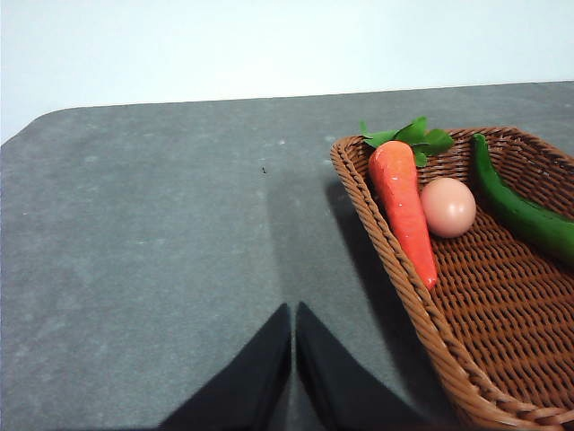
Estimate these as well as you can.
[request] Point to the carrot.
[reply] column 404, row 202
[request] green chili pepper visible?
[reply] Yes.
